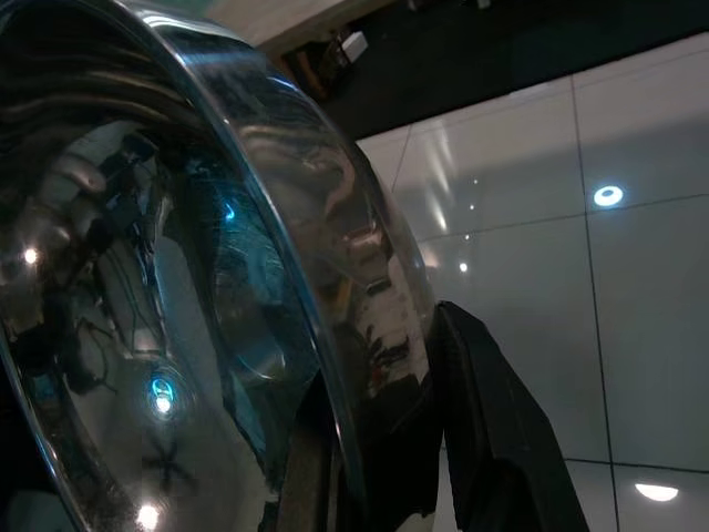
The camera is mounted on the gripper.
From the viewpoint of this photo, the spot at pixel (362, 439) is 6.6 cm away.
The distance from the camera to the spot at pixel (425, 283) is 8.4 cm.
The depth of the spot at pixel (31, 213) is 17.1 cm.
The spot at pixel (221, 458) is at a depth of 15.8 cm.
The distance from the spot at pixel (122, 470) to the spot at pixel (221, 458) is 4.4 cm.
